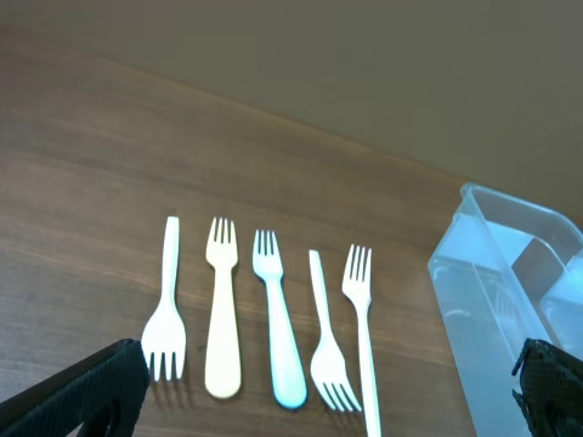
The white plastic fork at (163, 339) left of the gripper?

yep

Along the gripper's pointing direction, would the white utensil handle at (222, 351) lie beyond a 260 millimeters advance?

nope

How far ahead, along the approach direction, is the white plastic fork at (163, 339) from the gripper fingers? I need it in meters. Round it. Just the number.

0.12

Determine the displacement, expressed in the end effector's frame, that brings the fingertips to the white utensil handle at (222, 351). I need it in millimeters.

left 75; down 122; forward 125

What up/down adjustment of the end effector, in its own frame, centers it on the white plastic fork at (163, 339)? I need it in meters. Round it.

down 0.11

